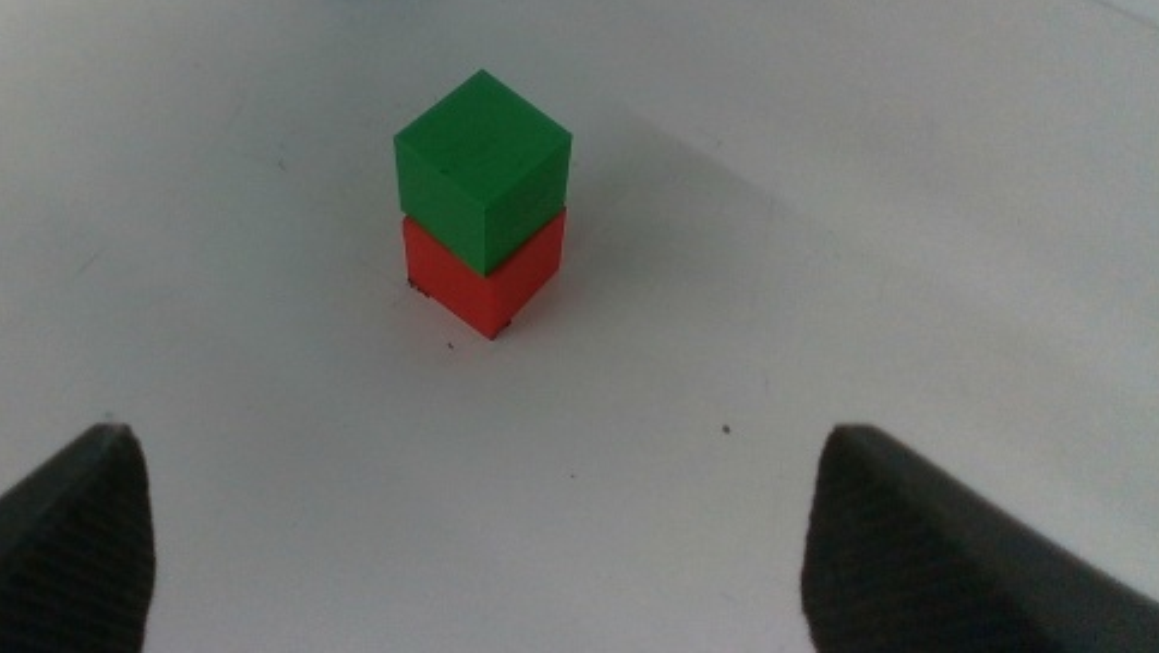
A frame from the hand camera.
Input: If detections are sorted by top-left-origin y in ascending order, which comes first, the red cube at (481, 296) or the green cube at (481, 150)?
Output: The green cube
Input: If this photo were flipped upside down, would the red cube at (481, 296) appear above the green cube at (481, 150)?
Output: Yes
